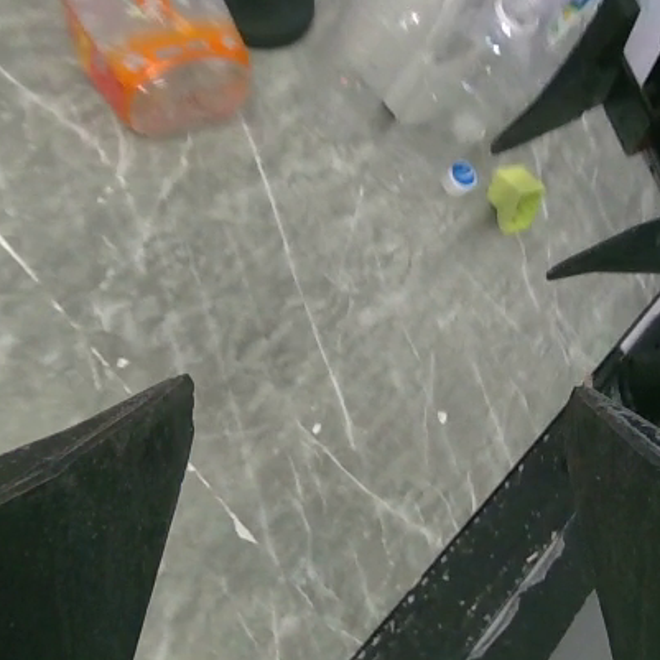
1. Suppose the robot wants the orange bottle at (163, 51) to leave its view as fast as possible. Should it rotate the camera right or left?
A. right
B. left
A. right
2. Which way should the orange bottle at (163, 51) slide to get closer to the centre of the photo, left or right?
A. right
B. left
A. right
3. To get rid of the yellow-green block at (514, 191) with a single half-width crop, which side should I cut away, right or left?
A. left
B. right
B. right
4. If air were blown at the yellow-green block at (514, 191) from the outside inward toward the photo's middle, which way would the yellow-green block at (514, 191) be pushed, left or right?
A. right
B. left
B. left
